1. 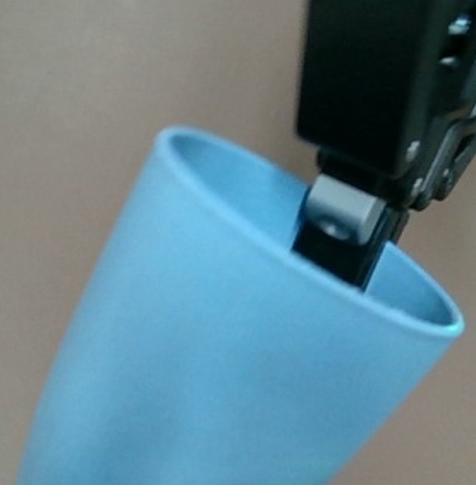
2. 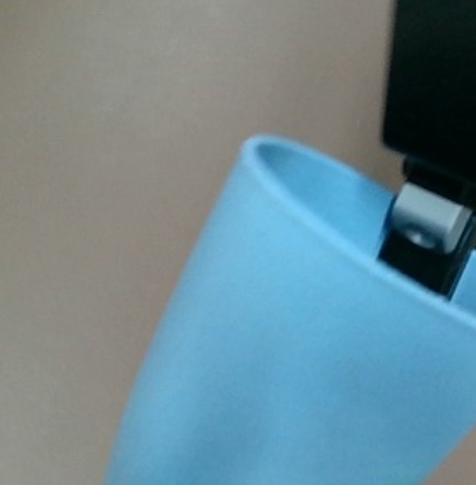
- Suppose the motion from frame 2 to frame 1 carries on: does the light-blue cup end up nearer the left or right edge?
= left
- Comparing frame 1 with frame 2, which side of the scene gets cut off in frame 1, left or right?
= left
